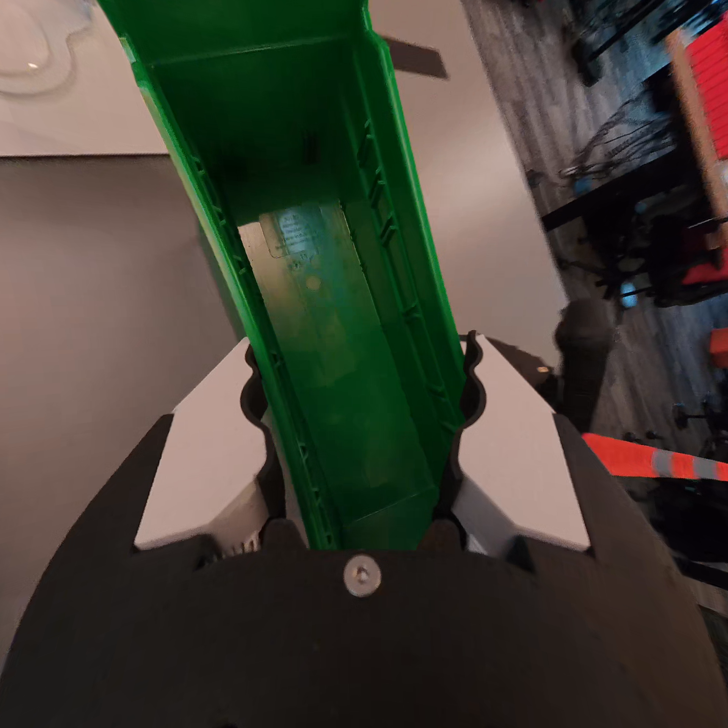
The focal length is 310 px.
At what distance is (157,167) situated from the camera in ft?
0.856

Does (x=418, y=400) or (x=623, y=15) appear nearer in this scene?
(x=418, y=400)

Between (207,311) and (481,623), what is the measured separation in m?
0.283

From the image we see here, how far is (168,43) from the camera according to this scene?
0.428 ft

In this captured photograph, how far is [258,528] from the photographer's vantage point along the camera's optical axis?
2.80 inches

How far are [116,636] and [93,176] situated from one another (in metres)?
0.318

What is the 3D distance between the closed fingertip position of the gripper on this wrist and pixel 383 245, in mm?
63

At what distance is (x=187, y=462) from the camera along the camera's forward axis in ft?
0.238

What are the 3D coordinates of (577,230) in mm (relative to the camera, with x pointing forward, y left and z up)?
(2174, -1518, 949)

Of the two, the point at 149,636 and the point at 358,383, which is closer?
the point at 149,636

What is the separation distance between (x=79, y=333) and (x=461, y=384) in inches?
10.46

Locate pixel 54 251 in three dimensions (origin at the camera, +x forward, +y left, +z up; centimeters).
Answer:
(22.0, 22.3, 8.1)

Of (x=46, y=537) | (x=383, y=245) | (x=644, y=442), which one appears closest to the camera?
(x=383, y=245)

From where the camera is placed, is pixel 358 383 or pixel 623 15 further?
pixel 623 15

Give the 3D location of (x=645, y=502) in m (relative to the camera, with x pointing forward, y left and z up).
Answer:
(2.071, -1.906, -0.937)

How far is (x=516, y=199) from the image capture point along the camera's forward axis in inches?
21.49

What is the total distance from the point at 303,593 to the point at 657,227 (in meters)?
2.445

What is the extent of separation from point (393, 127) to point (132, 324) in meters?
0.231

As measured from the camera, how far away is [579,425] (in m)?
0.243

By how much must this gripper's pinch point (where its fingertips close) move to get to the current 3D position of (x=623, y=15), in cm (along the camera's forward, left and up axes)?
(297.1, -265.7, 354.5)

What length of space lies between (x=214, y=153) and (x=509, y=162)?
1.823 feet

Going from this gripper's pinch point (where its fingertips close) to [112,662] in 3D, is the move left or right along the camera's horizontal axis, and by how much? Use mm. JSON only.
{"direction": "left", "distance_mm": 34}

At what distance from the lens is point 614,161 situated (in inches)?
96.30

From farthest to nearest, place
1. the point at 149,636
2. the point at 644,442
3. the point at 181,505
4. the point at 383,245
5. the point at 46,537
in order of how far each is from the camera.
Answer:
the point at 644,442, the point at 46,537, the point at 383,245, the point at 181,505, the point at 149,636

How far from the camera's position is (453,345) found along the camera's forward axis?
14.9 centimetres

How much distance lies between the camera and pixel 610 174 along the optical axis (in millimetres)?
2507

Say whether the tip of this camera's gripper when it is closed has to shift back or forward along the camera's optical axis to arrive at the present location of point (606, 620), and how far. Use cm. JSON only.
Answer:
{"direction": "back", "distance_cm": 10.4}
